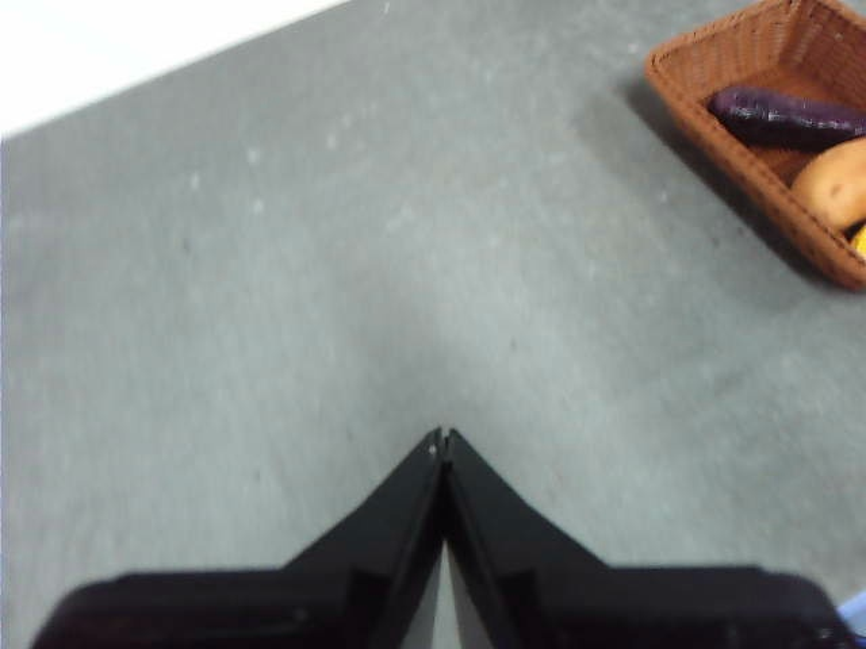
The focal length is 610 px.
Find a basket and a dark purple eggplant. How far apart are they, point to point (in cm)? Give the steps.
Basket: at (801, 47), depth ≈ 58.0 cm
Dark purple eggplant: at (765, 118), depth ≈ 51.4 cm
Difference in the image plane ≈ 11.4 cm
Depth difference = 58.0 - 51.4 = 6.6 cm
Total distance = sqrt(difference in the image plane^2 + depth difference^2) = sqrt(11.4^2 + 6.6^2) = 13.2 cm
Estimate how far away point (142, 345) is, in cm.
53.0
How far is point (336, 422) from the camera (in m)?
0.471
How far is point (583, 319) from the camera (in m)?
0.488
